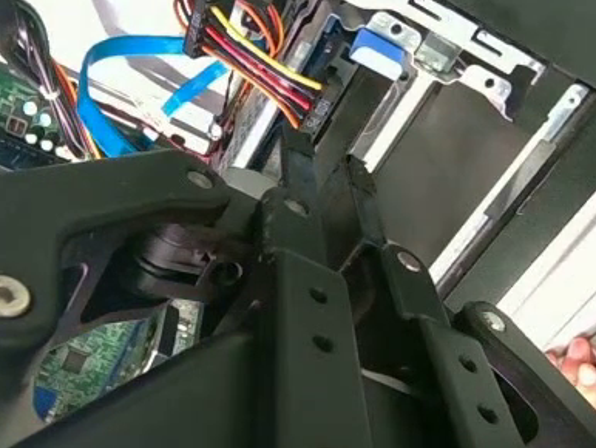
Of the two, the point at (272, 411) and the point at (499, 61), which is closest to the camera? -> The point at (272, 411) is closer.
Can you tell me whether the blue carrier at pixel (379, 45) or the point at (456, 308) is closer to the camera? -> The blue carrier at pixel (379, 45).
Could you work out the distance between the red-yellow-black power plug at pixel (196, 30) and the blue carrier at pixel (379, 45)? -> They're about 2.3 inches apart.
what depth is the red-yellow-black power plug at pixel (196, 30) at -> Depth: 7.8 inches.
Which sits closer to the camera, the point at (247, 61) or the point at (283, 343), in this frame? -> Pretty sure it's the point at (283, 343).
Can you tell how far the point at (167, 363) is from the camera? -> I'd estimate 3.2 inches.
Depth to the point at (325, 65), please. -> That's 7.9 inches.
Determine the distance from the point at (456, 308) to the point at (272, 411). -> I'd say 6.5 inches.
